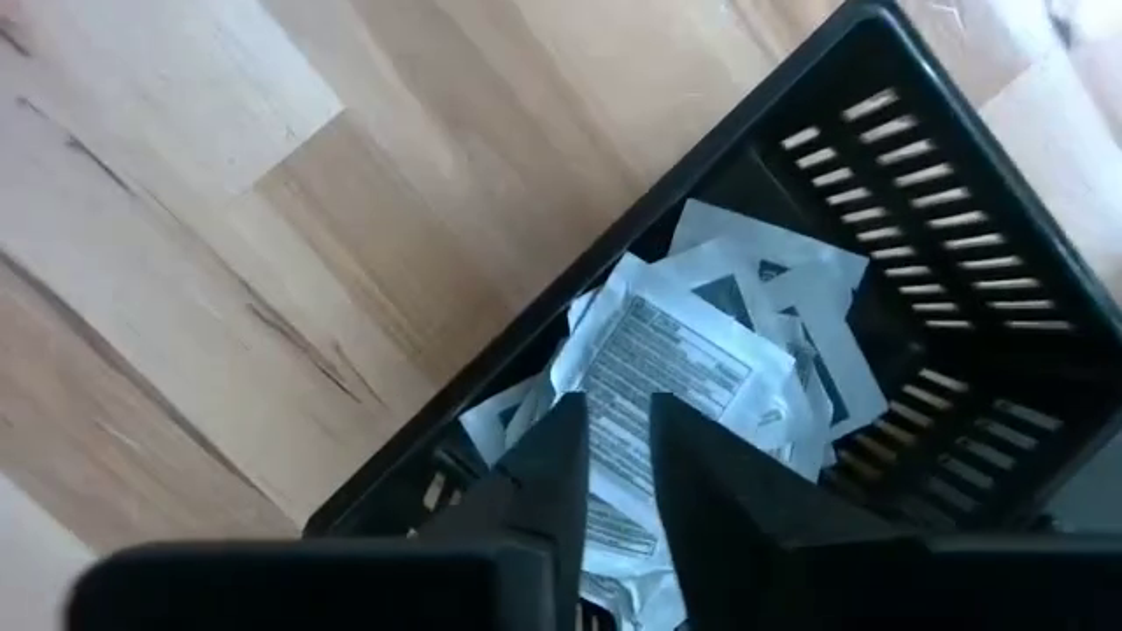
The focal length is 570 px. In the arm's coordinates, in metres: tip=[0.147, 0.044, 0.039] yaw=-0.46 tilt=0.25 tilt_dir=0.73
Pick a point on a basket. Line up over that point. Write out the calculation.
Basket: pixel (912, 228)
Where the gripper would land: (601, 380)
Error right in the image ≈ 0.081 m
Error up in the image ≈ 0.037 m
Image right, in the arm's axes = (cos(yaw), sin(yaw)) = (cos(-0.46), sin(-0.46)) = (0.896, -0.444)
Image up, in the arm's axes = (-sin(yaw), cos(yaw)) = (0.444, 0.896)
Move = error right * image right + error up * image up = 0.081 * (0.896, -0.444) + 0.037 * (0.444, 0.896) = (0.089, -0.003) m
Target = tip + move = (0.147, 0.044) + (0.089, -0.003) = (0.236, 0.041) m
Length of the move = sqrt(0.089^2 + (-0.003)^2) = 0.089 m
Lined up before the move (within 0.02 m)? 0.089 >= 0.02, so no
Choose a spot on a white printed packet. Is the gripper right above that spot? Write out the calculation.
White printed packet: pixel (675, 358)
Where the gripper would land: (601, 380)
Error right in the image ≈ 0.018 m
Error up in the image ≈ 0.004 m
Image right, in the arm's axes = (cos(yaw), sin(yaw)) = (cos(-0.46), sin(-0.46)) = (0.896, -0.444)
Image up, in the arm's axes = (-sin(yaw), cos(yaw)) = (0.444, 0.896)
Move = error right * image right + error up * image up = 0.018 * (0.896, -0.444) + 0.004 * (0.444, 0.896) = (0.018, -0.004) m
Target = tip + move = (0.147, 0.044) + (0.018, -0.004) = (0.165, 0.040) m
Length of the move = sqrt(0.018^2 + (-0.004)^2) = 0.018 m
Lined up (within 0.02 m)? 0.018 < 0.02, so yes
